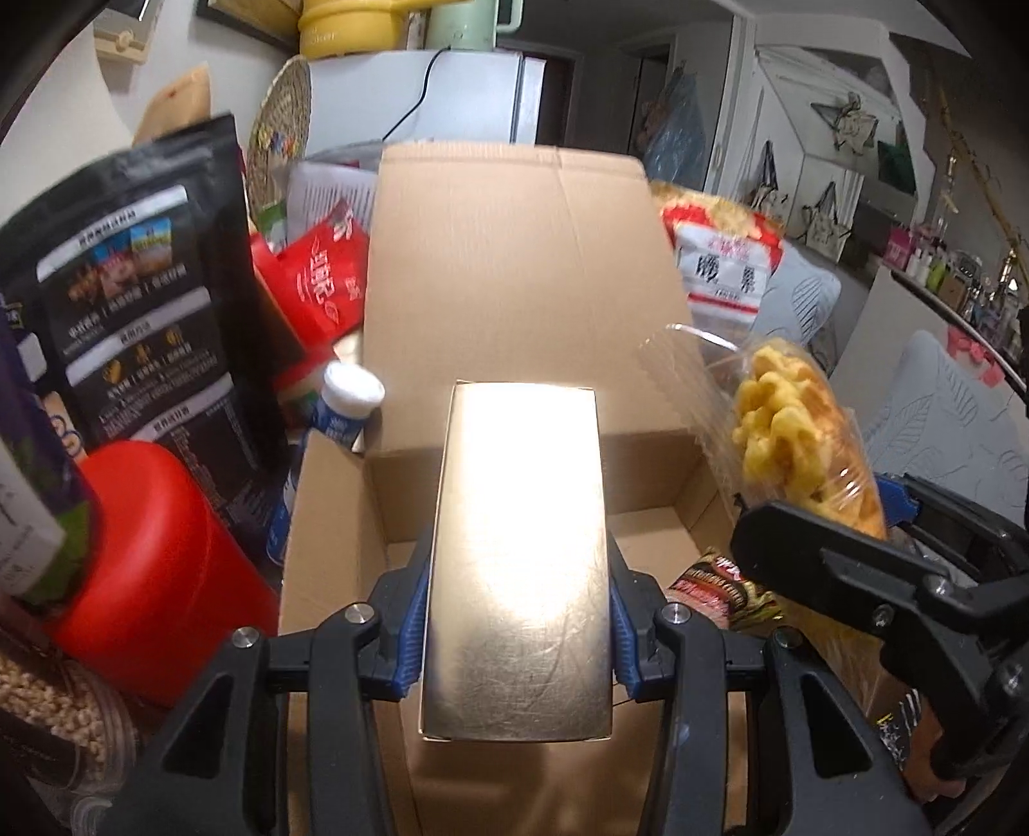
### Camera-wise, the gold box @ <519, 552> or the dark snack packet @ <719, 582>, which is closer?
The gold box.

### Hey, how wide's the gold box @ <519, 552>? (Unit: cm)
4.3cm.

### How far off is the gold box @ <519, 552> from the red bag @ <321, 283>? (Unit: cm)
29.8cm.

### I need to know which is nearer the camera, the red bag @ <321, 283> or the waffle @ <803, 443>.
The waffle.

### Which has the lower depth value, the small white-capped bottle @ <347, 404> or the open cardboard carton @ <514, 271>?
The small white-capped bottle.

